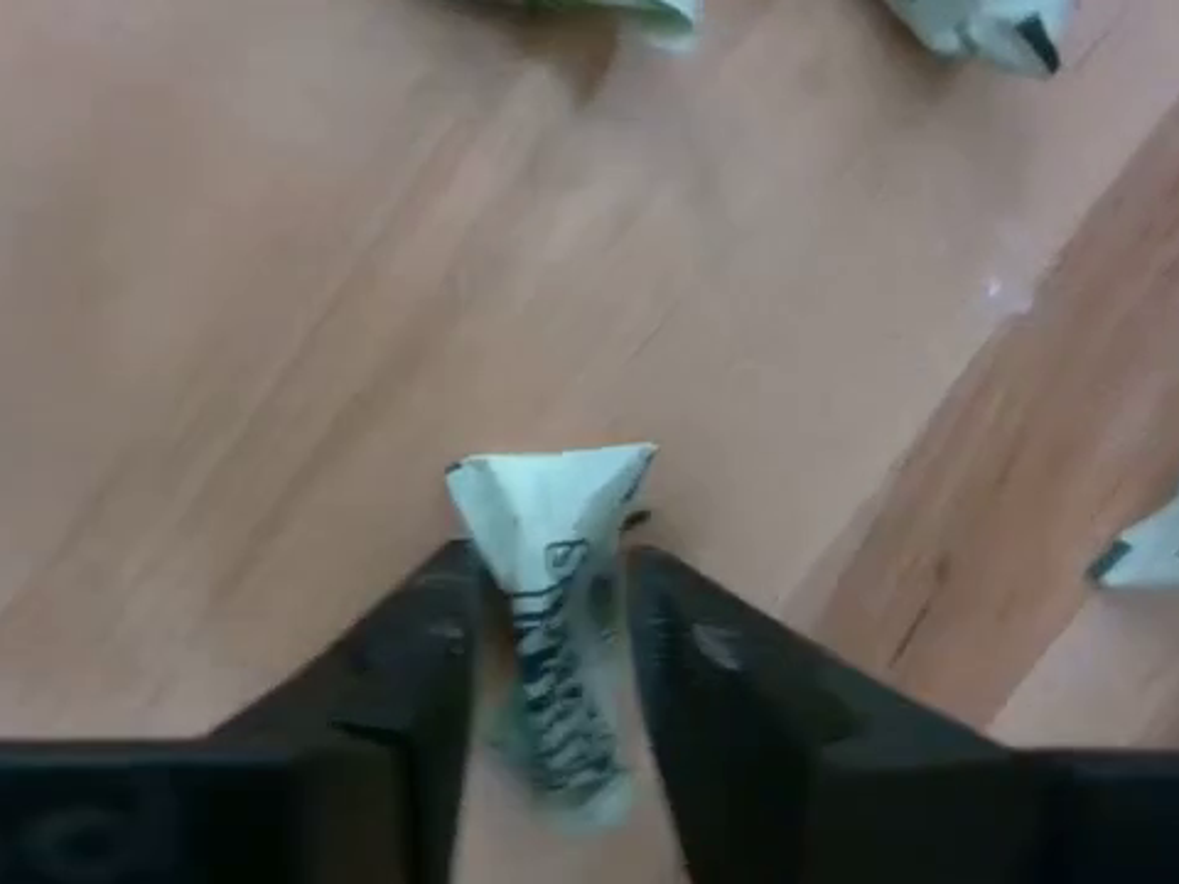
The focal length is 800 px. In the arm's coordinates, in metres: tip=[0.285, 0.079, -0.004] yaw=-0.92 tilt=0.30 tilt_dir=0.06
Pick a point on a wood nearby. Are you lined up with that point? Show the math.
Wood nearby: pixel (1037, 467)
Going straight down, the gripper lands at: (563, 588)
Error right in the image ≈ 0.074 m
Error up in the image ≈ 0.015 m
Image right, in the arm's axes = (cos(yaw), sin(yaw)) = (cos(-0.92), sin(-0.92)) = (0.606, -0.796)
Image up, in the arm's axes = (-sin(yaw), cos(yaw)) = (0.796, 0.606)
Move = error right × image right + error up × image up = 0.074 × (0.606, -0.796) + 0.015 × (0.796, 0.606) = (0.057, -0.050) m
Target = tip + move = (0.285, 0.079) + (0.057, -0.050) = (0.342, 0.029) m
Length of the move = √(0.057² + (-0.050)²) = 0.076 m
Lined up (within 0.02 m)? 0.076 ≥ 0.02, so no
